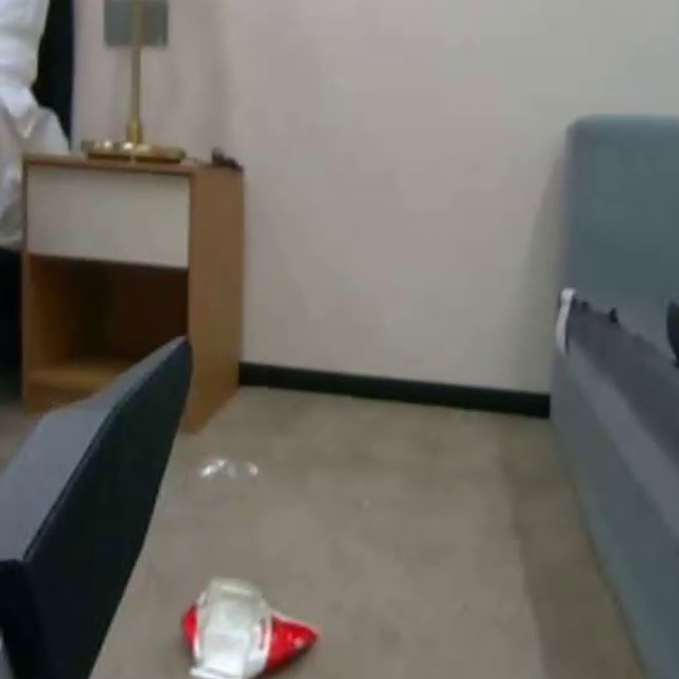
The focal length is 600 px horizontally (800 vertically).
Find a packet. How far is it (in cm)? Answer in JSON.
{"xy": [245, 632], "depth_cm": 68.9}
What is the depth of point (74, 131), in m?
1.583
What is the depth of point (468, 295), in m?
1.515
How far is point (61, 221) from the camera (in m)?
1.250
